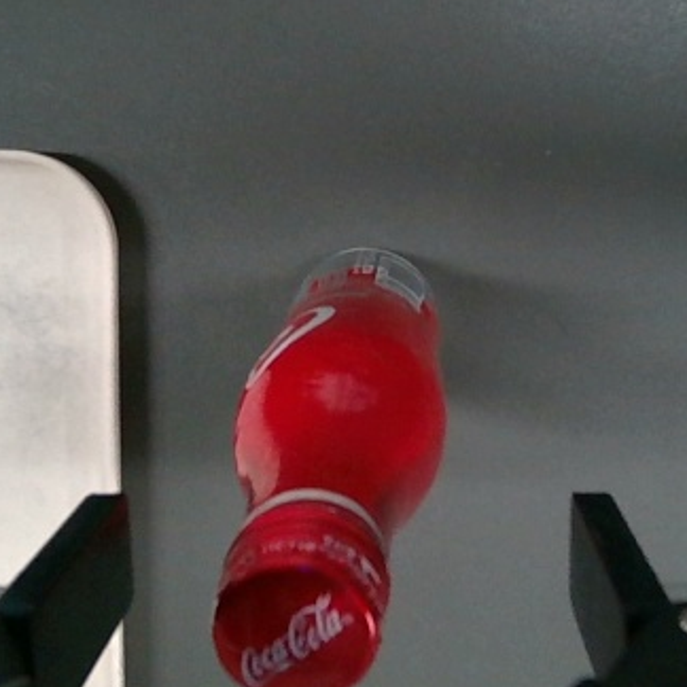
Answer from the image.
* **the bottle from gripper fingertips (millimetres):** 18
